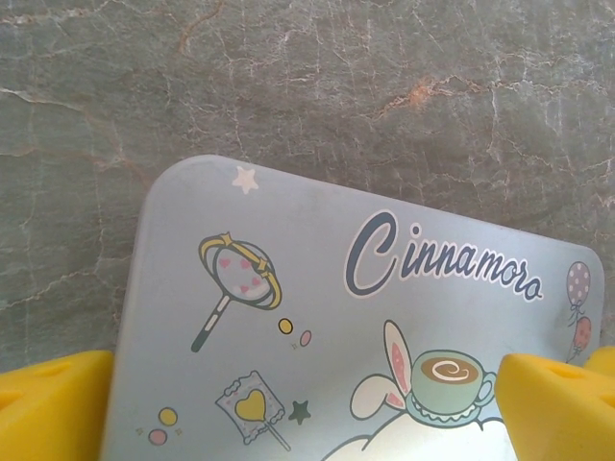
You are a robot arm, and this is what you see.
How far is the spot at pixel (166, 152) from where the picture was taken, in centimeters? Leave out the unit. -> 15
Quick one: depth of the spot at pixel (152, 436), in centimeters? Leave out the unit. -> 8
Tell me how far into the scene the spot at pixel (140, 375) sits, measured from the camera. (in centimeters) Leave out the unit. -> 7
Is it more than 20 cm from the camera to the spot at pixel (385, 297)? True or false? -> false
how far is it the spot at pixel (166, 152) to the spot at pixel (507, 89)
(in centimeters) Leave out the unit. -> 21
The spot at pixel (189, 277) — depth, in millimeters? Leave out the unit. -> 79
